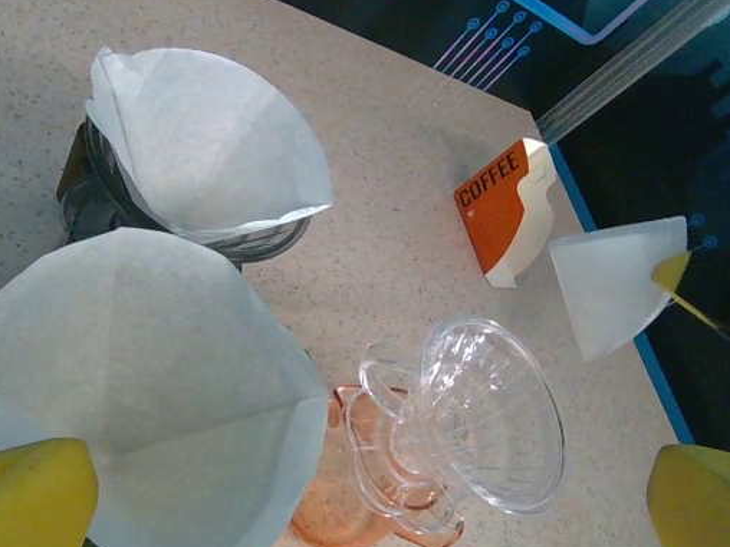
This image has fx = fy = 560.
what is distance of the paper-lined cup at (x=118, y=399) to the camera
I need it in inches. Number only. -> 8.2
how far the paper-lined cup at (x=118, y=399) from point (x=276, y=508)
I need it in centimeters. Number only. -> 8.1
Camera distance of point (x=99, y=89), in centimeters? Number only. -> 21.0
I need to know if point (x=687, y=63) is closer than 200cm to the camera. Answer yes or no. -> Yes.
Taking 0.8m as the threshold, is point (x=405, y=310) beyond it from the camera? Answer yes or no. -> No.
